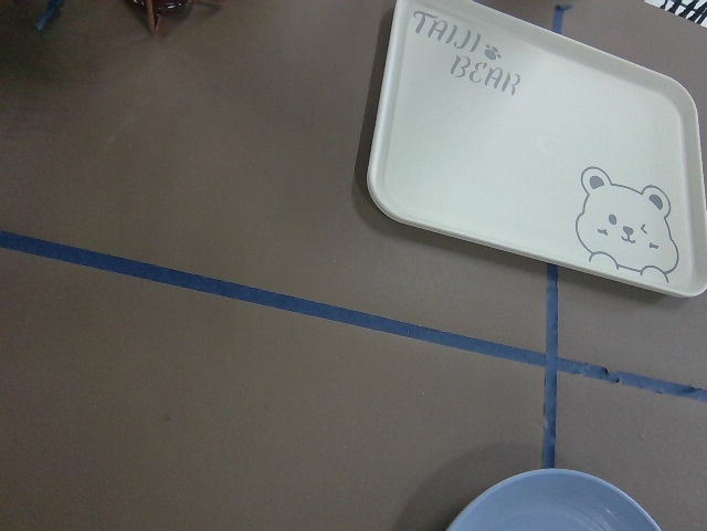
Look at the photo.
Question: what is distance of the spot at pixel (37,513) to the camera
A: 6.0 cm
B: 26.8 cm
C: 9.9 cm
D: 16.3 cm
Answer: B

Question: How far is the spot at pixel (499,20) from where the picture was taken?
A: 23.7 cm
B: 6.4 cm
C: 45.5 cm
D: 12.3 cm
Answer: C

Question: Give the 3D distance separating the spot at pixel (410,464) and the spot at pixel (478,394).
A: 6.8 cm
B: 4.4 cm
Answer: A

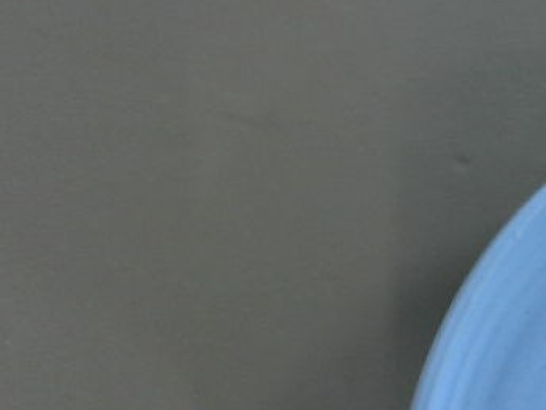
Question: what is distance of the spot at pixel (421,48) to the camera
A: 73.2 cm
B: 30.1 cm
C: 47.0 cm
D: 19.3 cm
Answer: D

Question: How far is the spot at pixel (357,264) from where the picture was taken?
A: 10.3 cm
B: 19.2 cm
Answer: B

Question: Give the 3D distance separating the spot at pixel (40,202) and the spot at pixel (481,77).
A: 3.1 cm
B: 11.8 cm
C: 6.0 cm
Answer: B

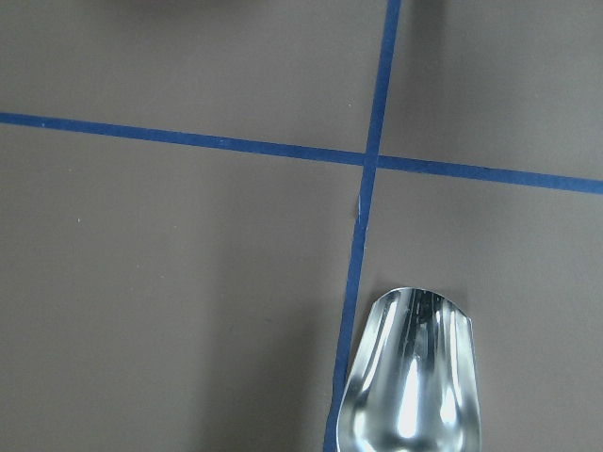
Question: what is distance of the spot at pixel (383,217) to the camera
A: 73.1 cm
B: 34.3 cm
C: 16.1 cm
D: 7.6 cm
Answer: B

Question: How far is the spot at pixel (473,242) from where the picture was taken?
A: 71.3 cm
B: 152.4 cm
C: 33.3 cm
D: 15.6 cm
Answer: C

Question: Give the 3D distance separating the spot at pixel (235,111) and the spot at pixel (38,144).
A: 18.3 cm
B: 29.7 cm
Answer: A

